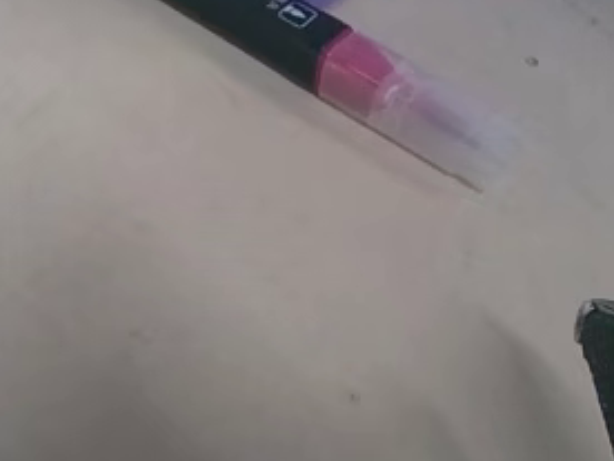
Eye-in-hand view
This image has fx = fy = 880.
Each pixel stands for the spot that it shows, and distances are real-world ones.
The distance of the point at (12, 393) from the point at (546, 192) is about 3 in.
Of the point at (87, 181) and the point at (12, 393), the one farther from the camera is the point at (87, 181).
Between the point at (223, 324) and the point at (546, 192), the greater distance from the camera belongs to the point at (546, 192).
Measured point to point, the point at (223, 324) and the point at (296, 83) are 2 in apart.
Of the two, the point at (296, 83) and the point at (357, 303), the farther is the point at (296, 83).
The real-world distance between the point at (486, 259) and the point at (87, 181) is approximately 2 in.
